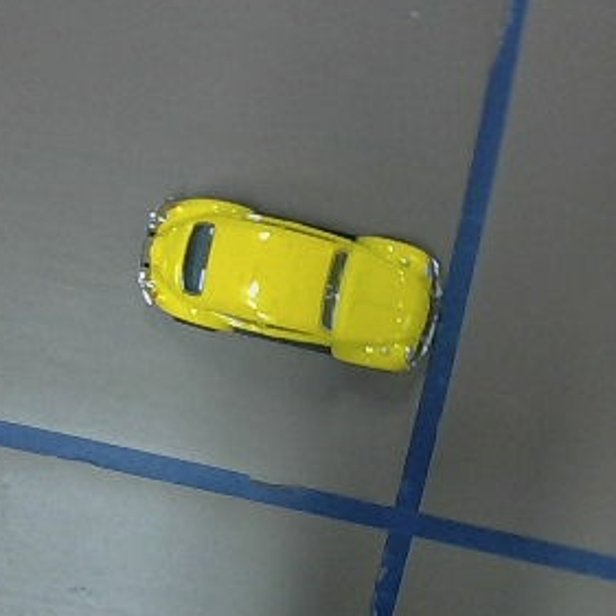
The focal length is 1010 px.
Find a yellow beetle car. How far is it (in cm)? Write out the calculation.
Location: (226, 266)
Edges: (146, 249), (434, 316)
Size in the image = √((434 - 146)² + (316 - 249)²) = 296 px
Physical size ≈ 10.8 cm
Distance from the camera = focal length · physical size / size in the image = 1010 · 10.8 / 296 = 36.9 cm
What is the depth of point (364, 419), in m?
0.388
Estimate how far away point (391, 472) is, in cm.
39.0
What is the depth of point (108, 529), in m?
0.386
